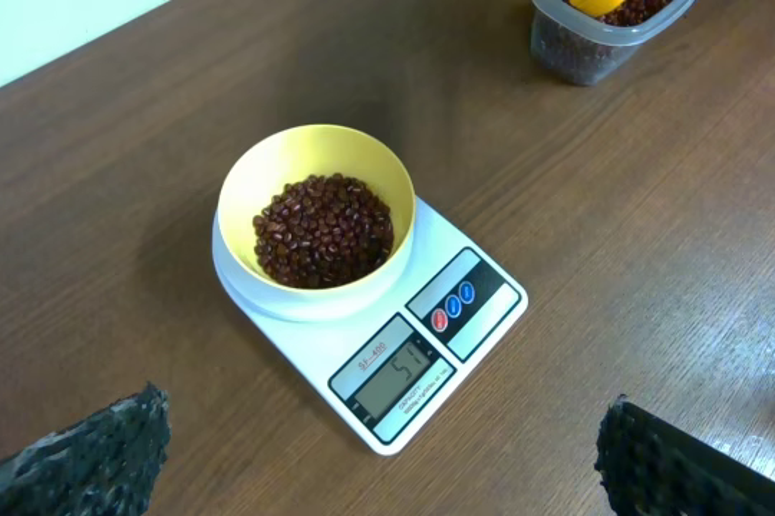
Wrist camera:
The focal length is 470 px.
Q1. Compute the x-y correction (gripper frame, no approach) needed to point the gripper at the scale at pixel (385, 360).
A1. Left 0.1 in, then down 4.9 in.

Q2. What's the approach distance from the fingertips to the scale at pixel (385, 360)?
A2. 7.0 in.

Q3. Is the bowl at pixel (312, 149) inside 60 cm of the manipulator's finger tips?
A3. Yes.

